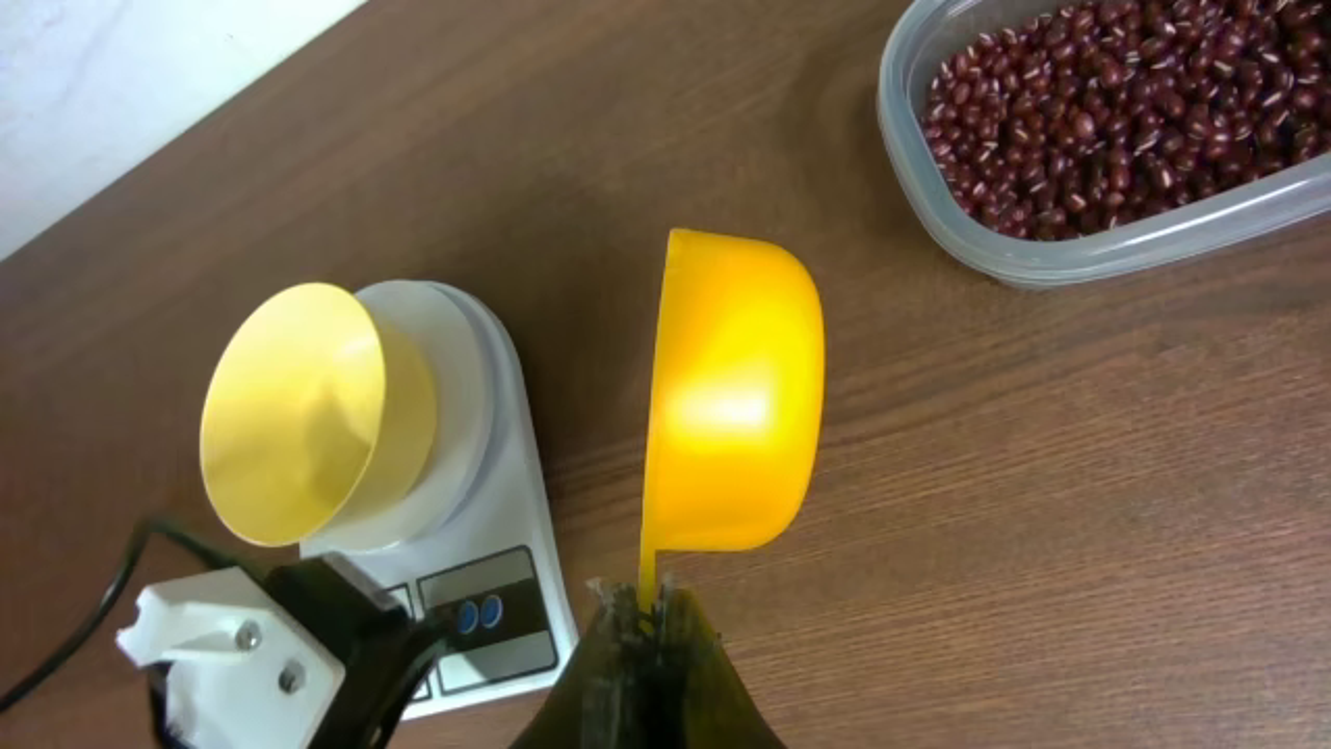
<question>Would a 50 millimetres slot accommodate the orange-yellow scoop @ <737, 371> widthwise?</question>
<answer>Yes</answer>
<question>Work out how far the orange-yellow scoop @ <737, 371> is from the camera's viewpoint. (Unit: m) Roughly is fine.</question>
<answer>0.09 metres</answer>
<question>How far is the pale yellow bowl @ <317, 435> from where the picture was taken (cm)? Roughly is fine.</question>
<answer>35 centimetres</answer>
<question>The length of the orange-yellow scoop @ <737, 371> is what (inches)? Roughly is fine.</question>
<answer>2 inches</answer>
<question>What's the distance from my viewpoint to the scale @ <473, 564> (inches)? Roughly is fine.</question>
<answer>12 inches</answer>
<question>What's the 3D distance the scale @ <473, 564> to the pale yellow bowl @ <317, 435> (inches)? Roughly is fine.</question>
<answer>4 inches</answer>
